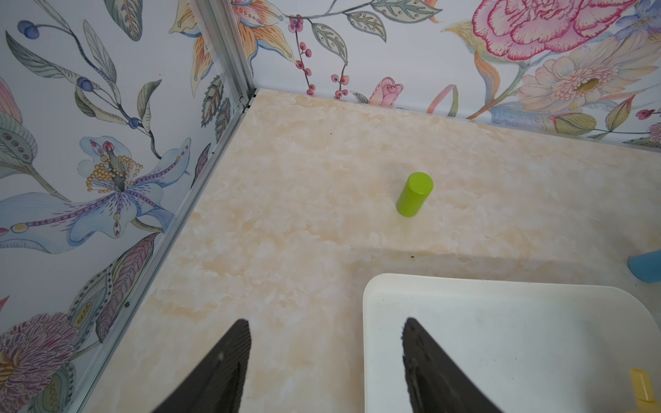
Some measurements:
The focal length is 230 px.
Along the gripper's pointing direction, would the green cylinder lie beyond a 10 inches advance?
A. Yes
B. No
B
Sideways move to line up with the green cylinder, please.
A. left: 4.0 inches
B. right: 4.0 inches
B
